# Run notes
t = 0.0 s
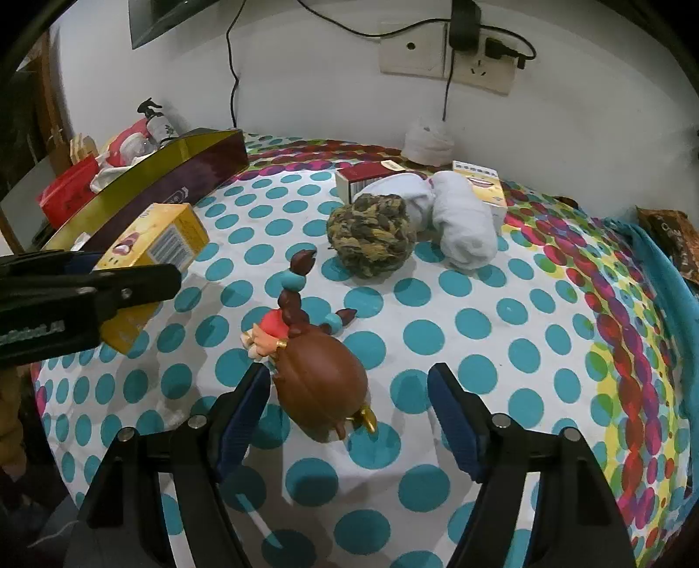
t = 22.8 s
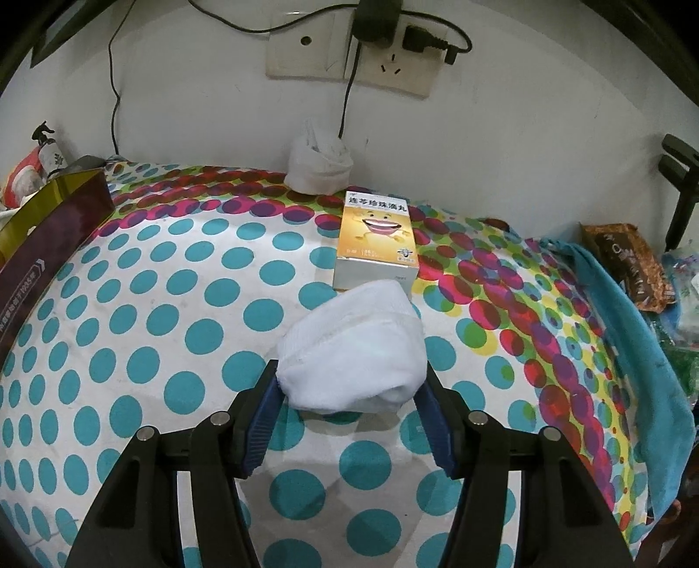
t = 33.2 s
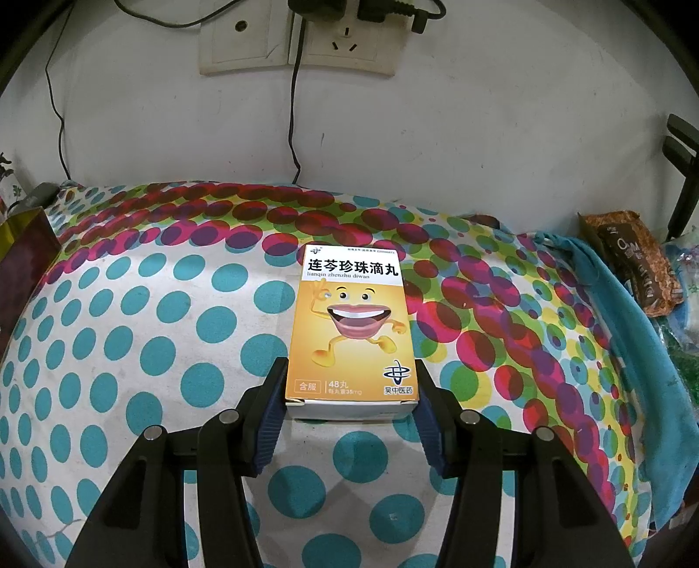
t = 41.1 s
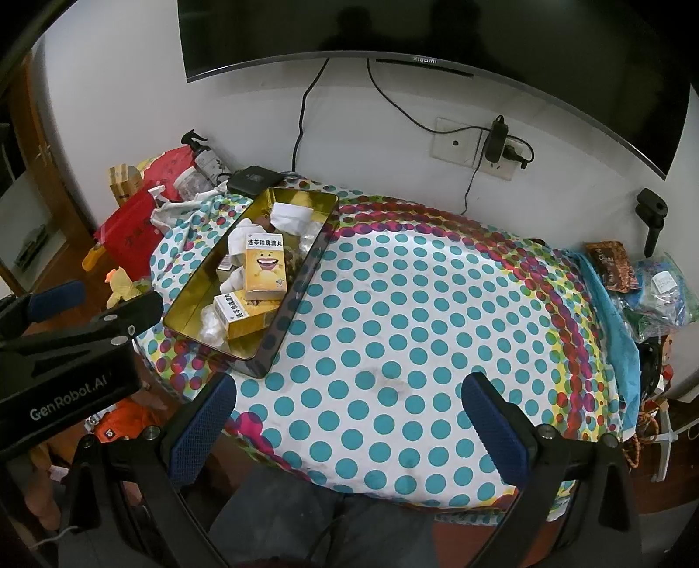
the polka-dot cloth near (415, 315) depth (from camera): 37.6 centimetres
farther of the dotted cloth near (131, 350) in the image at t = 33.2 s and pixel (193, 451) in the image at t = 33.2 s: the dotted cloth near (131, 350) in the image at t = 33.2 s
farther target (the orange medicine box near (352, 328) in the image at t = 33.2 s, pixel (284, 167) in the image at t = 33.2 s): pixel (284, 167) in the image at t = 33.2 s
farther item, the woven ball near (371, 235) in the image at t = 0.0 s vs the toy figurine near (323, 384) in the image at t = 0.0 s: the woven ball
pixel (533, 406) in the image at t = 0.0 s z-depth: 11.5 centimetres
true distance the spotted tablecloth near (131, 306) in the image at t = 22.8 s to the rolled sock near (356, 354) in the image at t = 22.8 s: 16.0 centimetres
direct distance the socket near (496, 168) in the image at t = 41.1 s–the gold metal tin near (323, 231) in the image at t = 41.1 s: 35.5 centimetres
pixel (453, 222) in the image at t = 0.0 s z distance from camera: 16.4 centimetres
